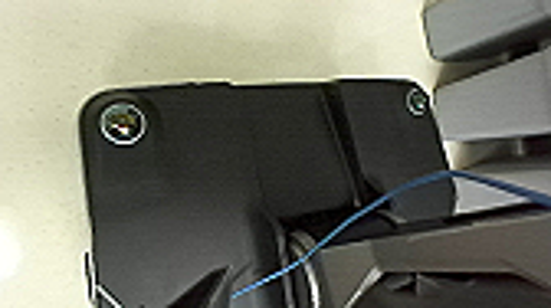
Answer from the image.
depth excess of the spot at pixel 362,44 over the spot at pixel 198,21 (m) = 0.206
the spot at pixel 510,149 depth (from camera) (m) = 1.191
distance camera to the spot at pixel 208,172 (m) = 0.423
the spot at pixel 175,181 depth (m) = 0.409
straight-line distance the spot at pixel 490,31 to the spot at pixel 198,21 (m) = 0.853
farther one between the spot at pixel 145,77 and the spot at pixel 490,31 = spot at pixel 490,31
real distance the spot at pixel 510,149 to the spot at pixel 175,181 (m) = 1.332
